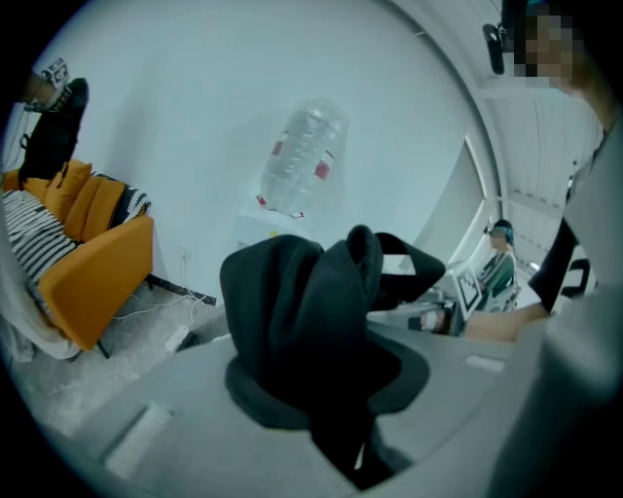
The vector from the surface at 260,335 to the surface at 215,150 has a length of 81.6 cm.
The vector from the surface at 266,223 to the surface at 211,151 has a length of 48.8 cm.
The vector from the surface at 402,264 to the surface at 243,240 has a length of 133.3 cm.
